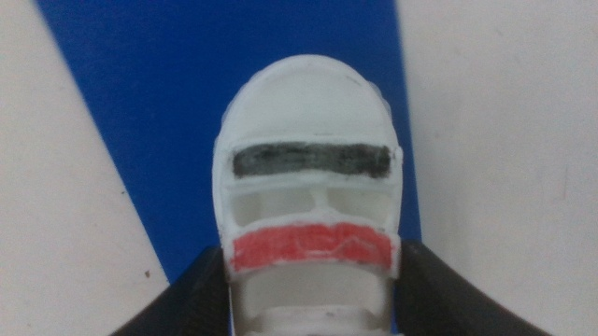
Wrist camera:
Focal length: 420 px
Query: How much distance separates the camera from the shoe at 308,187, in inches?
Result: 4.4 in
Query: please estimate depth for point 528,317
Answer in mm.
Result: 218 mm
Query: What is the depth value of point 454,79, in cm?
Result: 16.5 cm
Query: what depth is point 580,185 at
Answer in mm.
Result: 193 mm
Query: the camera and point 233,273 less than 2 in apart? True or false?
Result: False
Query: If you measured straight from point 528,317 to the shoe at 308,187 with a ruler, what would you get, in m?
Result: 0.172 m
